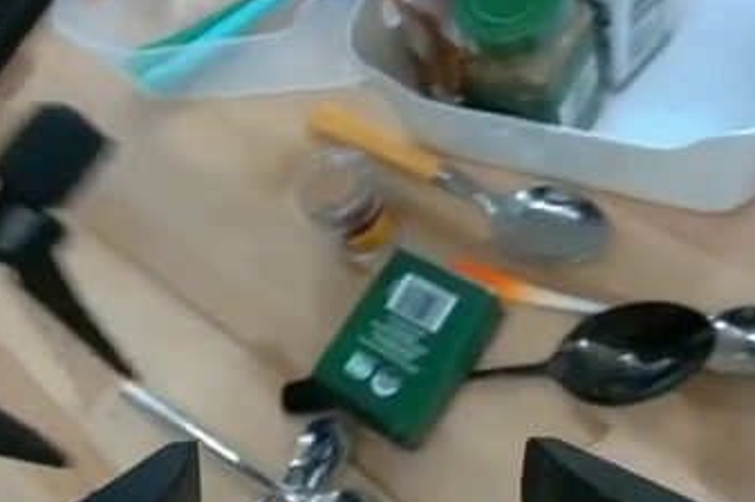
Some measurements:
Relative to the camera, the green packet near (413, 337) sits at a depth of 33.7 cm.
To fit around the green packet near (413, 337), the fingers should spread 6.2 cm.
